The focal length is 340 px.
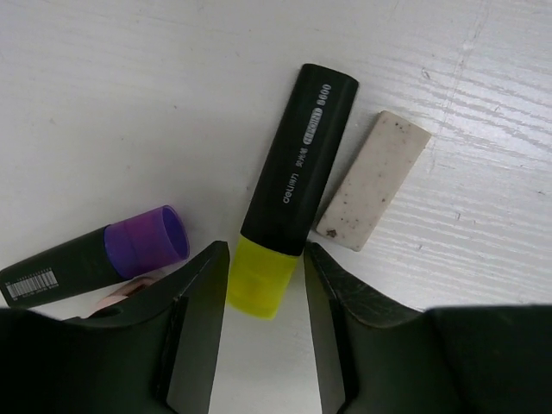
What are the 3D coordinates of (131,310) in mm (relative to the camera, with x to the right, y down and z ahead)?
(-32, 22, 74)

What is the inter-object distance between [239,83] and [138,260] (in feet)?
0.290

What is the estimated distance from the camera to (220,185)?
0.152 metres

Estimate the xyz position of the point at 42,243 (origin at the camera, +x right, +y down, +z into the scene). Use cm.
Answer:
(-12.3, 1.7, 17.4)

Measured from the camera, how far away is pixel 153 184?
0.516 ft

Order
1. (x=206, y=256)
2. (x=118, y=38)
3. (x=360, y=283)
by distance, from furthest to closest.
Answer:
(x=118, y=38), (x=206, y=256), (x=360, y=283)

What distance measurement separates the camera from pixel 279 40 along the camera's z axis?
136 millimetres

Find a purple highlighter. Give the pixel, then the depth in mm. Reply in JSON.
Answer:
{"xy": [96, 260], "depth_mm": 152}

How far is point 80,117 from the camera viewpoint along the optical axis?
0.157 meters

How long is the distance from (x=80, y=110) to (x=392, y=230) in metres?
0.152

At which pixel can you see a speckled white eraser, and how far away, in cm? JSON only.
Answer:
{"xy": [373, 181], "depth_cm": 12.8}

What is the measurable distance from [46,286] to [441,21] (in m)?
0.208

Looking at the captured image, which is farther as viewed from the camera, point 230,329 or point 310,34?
point 230,329

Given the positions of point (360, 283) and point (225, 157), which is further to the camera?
point (225, 157)

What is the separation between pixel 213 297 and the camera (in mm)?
113

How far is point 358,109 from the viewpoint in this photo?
0.446 feet

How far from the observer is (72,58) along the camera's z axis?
0.152 metres

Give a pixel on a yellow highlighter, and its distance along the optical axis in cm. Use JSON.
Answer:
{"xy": [289, 185], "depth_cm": 13.3}

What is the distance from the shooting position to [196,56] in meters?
0.143

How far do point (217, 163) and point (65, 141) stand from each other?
77mm
